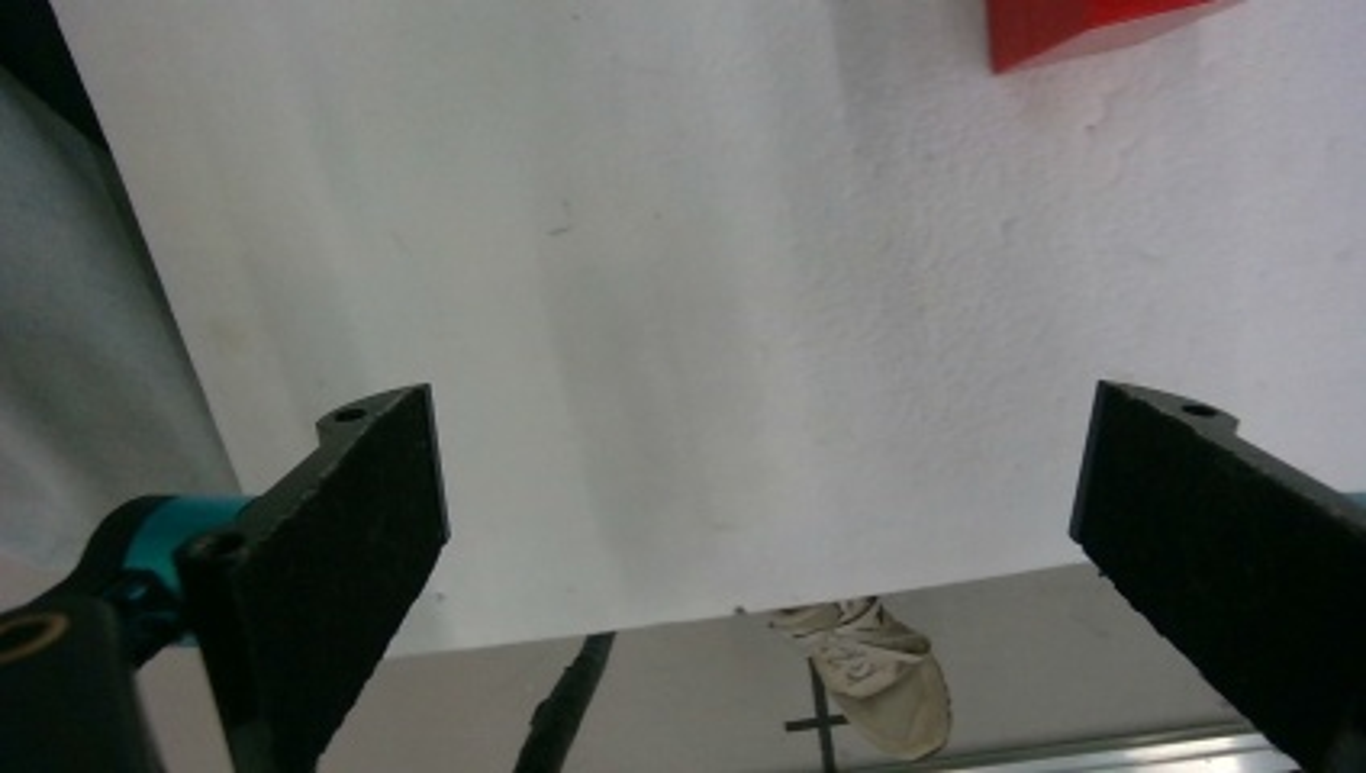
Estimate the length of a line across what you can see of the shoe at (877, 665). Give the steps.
True size: about 9.9 cm
Opposite edges: (832, 701), (919, 634)
Size in pixels = sqrt((919 - 832)^2 + (701 - 634)^2) = 110 px
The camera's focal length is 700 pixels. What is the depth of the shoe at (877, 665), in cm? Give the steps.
Distance = focal length * true size / size in pixels = 700 * 9.9 / 110 = 63.0 cm
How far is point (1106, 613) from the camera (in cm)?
73.9
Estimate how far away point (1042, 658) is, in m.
0.754
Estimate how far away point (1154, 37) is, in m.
0.140
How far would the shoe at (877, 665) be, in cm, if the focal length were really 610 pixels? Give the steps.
Distance = focal length * true size / size in pixels = 610 * 9.9 / 110 = 54.9 cm
